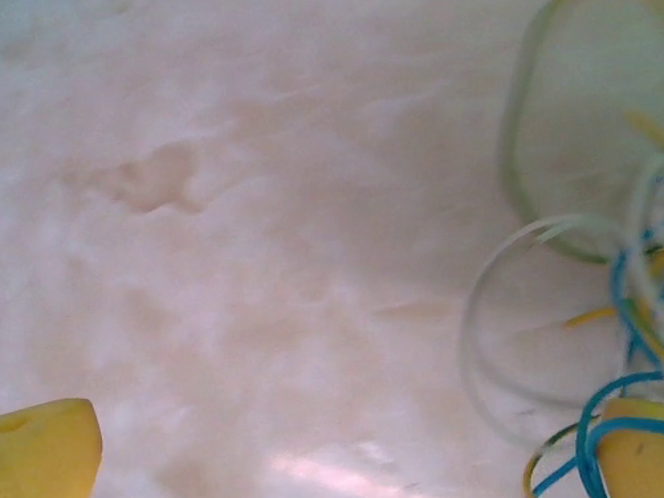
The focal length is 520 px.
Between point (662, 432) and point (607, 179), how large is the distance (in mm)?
79

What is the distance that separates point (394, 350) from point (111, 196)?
133 millimetres

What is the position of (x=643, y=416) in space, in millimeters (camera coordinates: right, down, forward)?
(49, 27, 82)

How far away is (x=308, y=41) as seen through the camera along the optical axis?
176 mm

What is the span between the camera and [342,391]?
170mm

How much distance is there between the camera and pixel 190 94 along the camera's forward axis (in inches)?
7.82

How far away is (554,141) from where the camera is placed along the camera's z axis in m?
0.14

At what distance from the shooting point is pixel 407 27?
6.31 inches

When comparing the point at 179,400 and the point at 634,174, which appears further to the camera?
the point at 179,400

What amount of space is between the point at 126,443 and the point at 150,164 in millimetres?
111

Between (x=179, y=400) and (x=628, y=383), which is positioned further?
(x=179, y=400)

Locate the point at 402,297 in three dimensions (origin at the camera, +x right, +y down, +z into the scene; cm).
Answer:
(2.2, 1.5, 16.1)

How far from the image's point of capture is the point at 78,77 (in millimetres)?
226

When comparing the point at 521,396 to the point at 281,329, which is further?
the point at 281,329

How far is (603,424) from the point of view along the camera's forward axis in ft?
0.31

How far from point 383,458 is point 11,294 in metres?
0.19

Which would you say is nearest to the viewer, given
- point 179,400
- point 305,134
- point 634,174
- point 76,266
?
point 634,174

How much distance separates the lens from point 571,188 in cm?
14.0

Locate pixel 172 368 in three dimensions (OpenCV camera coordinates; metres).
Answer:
(-0.060, 0.045, 0.201)

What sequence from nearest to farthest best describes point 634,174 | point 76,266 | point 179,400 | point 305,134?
point 634,174 → point 305,134 → point 179,400 → point 76,266

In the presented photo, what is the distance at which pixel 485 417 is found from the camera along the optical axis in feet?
0.49

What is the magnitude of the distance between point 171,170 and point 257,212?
44 millimetres

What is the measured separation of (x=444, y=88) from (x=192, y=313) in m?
0.12
